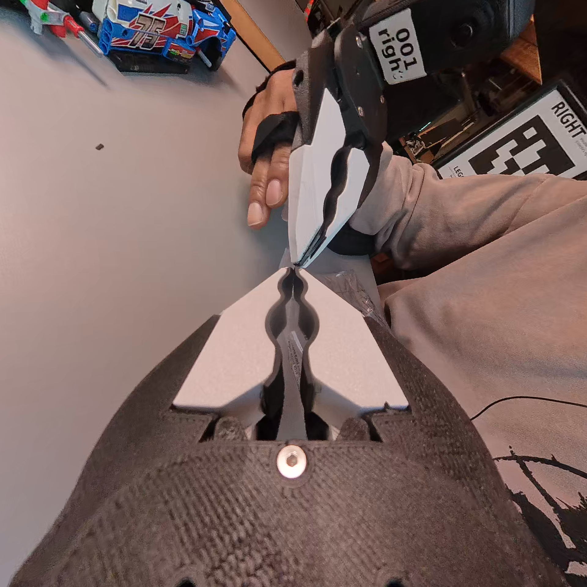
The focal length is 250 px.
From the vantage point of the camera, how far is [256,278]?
8.29 inches

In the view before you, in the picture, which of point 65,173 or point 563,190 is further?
point 563,190

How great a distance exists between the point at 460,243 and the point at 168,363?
434mm

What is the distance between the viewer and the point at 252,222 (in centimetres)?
16.3

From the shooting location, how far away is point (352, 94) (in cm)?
15.7

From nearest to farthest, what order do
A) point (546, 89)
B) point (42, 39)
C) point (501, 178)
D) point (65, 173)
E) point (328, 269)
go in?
point (65, 173)
point (42, 39)
point (328, 269)
point (501, 178)
point (546, 89)

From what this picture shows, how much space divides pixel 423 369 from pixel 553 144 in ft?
2.77

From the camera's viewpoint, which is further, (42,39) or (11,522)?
(42,39)

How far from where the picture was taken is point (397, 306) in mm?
382

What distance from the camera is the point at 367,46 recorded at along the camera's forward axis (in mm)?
166

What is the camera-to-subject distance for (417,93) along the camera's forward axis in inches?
41.95

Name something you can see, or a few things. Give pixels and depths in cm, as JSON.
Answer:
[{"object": "grey table", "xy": [127, 254], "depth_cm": 14.1}, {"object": "tan sleeve", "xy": [460, 216], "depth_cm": 36.6}, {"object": "partly built lego car", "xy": [152, 35], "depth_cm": 21.1}]

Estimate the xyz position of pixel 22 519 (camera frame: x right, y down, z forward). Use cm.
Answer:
(-8.8, 7.4, 8.0)

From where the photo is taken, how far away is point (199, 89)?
0.897ft

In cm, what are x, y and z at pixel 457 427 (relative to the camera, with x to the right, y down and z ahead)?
(4.0, 3.3, 6.0)

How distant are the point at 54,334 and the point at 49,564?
0.09 metres

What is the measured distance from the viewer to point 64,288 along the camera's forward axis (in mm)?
114
